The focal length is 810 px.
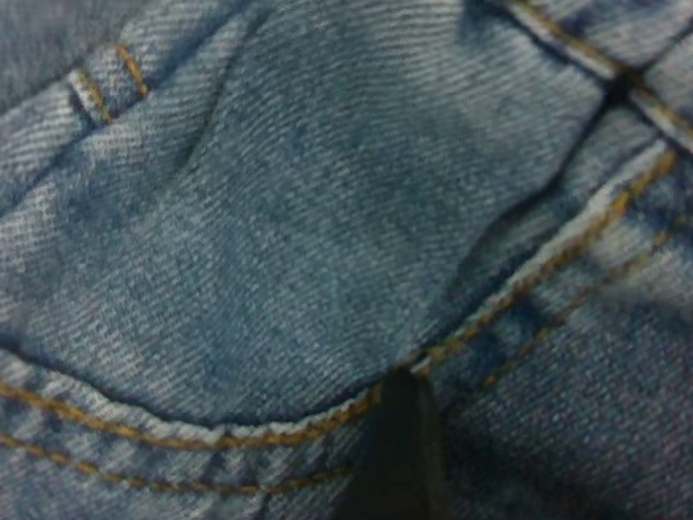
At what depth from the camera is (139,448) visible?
11.9cm

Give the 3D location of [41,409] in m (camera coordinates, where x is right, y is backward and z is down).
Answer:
(-0.045, -0.120, 0.022)

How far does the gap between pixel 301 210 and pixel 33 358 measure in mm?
47

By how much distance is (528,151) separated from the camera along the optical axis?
0.358ft

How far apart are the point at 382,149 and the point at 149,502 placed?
0.201ft

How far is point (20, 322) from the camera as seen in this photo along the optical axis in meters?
0.122

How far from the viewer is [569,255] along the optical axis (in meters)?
0.109

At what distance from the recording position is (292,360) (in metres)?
0.116

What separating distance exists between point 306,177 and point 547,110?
1.35 inches

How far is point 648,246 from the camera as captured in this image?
0.351 feet

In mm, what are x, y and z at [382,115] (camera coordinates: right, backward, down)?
(5, -113, -20)

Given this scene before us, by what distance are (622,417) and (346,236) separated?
4.4 cm

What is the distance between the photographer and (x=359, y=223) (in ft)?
0.376

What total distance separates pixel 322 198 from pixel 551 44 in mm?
37

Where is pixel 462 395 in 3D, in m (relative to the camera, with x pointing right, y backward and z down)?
(0.016, -0.111, 0.019)

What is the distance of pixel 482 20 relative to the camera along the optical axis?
11.1 cm

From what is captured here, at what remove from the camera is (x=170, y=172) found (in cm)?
11.9

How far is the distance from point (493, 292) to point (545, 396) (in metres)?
0.016
